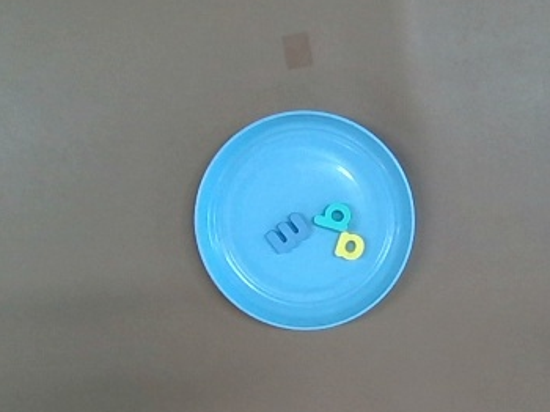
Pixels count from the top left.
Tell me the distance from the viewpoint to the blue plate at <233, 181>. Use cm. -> About 56.7 cm.
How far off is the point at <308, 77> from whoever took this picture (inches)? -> About 22.3 in.
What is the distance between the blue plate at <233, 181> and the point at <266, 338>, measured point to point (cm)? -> About 15.4 cm.
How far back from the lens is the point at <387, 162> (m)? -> About 0.547 m.
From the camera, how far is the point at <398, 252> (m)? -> About 0.555 m.
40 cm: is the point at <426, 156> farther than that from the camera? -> Yep.
